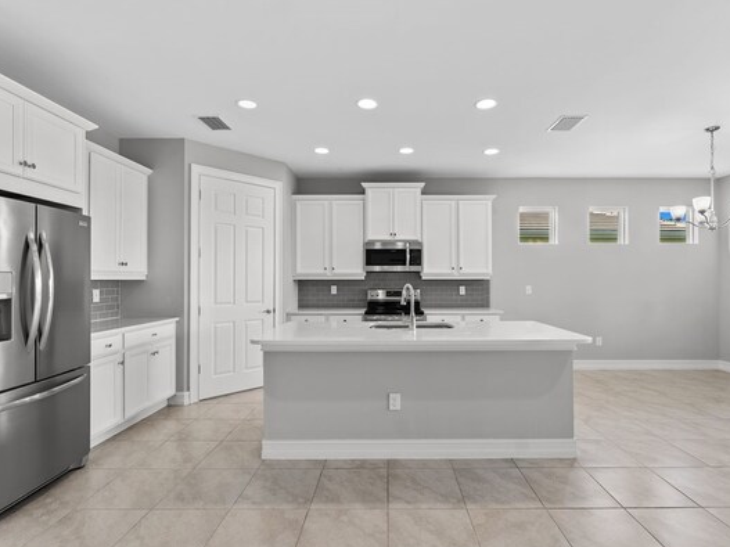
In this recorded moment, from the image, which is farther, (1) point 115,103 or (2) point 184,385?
(2) point 184,385

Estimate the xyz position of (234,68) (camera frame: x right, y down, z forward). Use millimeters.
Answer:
(-878, -1399, 2862)

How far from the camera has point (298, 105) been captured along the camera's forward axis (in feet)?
11.3

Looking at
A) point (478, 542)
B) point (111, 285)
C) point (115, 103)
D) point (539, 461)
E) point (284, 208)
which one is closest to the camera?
point (478, 542)

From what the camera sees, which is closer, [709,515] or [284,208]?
[709,515]

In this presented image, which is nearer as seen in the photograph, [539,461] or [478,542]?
[478,542]

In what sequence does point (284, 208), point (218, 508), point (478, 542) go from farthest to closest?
point (284, 208) > point (218, 508) > point (478, 542)

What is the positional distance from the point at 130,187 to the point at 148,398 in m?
1.97

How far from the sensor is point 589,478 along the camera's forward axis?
246cm

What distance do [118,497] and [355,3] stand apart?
3068 millimetres

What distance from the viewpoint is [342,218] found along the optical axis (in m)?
5.42

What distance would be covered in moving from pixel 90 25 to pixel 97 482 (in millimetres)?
2727

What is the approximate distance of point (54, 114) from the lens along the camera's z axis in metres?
2.73

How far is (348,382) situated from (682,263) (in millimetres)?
5378

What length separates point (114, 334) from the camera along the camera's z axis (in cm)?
332

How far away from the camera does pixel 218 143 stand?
4.43 m

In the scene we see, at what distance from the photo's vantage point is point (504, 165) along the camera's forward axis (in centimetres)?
507

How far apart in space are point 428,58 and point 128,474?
3351 millimetres

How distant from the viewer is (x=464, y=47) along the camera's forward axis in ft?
8.22

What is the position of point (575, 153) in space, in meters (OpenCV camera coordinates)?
(2.43, -1.38, 4.51)

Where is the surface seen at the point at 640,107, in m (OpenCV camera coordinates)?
(2.32, -1.40, 3.27)

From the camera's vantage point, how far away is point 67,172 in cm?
282

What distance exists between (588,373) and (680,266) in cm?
208
